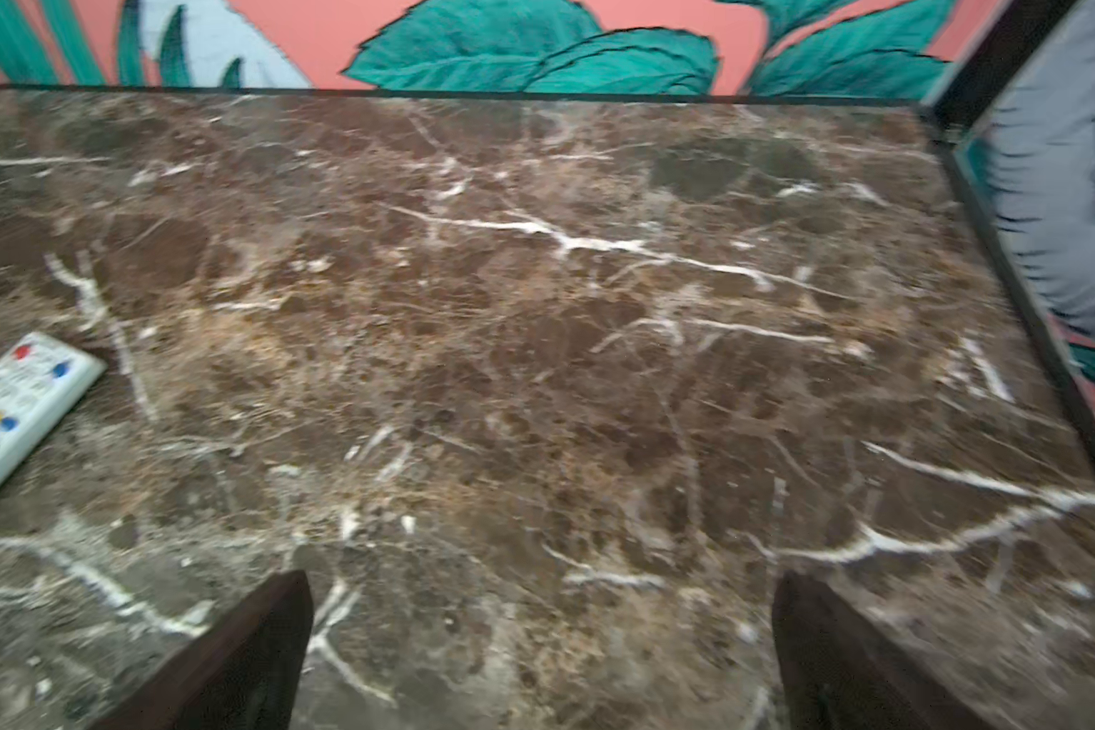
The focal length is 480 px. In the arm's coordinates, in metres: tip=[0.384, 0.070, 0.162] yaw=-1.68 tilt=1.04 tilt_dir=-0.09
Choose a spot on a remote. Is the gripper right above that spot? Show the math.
Remote: pixel (12, 414)
Where the gripper would land: (544, 636)
Offset right in the image ≈ -0.290 m
Offset up in the image ≈ 0.099 m
Image right, in the arm's axes = (cos(yaw), sin(yaw)) = (cos(-1.68), sin(-1.68)) = (-0.109, -0.994)
Image up, in the arm's axes = (-sin(yaw), cos(yaw)) = (0.994, -0.109)
Move = offset right * image right + offset up * image up = -0.290 * (-0.109, -0.994) + 0.099 * (0.994, -0.109) = (0.130, 0.277) m
New position = tip + move = (0.384, 0.070) + (0.130, 0.277) = (0.514, 0.347) m
Distance to move = sqrt(0.130^2 + 0.277^2) = 0.306 m
Lined up (within 0.02 m)? 0.306 >= 0.02, so no
